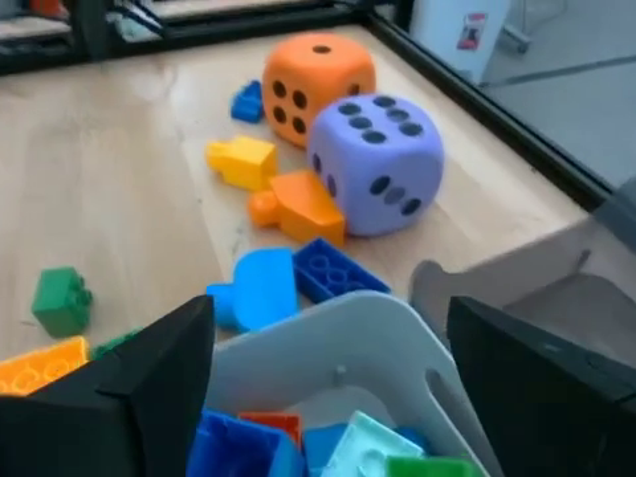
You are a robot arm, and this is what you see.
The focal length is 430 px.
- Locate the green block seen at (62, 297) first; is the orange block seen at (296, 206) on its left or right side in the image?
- right
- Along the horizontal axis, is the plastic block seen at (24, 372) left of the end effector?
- yes
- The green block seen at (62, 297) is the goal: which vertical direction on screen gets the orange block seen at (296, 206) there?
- down
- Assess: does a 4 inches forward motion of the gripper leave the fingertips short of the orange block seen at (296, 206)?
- yes
